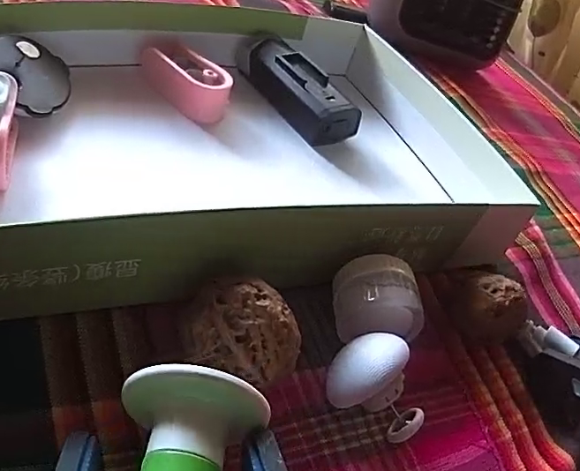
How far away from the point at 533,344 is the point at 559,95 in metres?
0.404

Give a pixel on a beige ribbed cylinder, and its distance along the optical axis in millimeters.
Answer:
[378,295], 154 millimeters

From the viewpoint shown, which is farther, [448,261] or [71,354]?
[448,261]

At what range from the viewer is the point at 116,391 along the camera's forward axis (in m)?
0.131

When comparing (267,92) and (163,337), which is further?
(267,92)

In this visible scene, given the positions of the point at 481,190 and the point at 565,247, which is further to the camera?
the point at 565,247

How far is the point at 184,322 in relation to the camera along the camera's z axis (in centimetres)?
13.8

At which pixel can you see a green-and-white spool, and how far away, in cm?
[182, 455], 10.0 cm

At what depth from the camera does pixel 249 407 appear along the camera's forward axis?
0.358ft

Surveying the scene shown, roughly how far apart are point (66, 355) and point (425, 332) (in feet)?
0.388

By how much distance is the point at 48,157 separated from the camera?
18.2 cm

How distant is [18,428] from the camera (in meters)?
0.114

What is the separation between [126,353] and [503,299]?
12.6cm

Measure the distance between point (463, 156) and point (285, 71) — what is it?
9.0 centimetres

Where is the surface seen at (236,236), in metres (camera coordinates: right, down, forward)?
(-0.014, 0.000, 0.143)

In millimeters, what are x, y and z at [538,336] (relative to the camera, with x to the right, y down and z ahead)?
(94, 33, 185)

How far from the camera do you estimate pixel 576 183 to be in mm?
338

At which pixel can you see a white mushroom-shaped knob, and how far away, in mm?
(365,370), 137 mm

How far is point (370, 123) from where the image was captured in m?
0.275

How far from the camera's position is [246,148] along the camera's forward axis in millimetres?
224
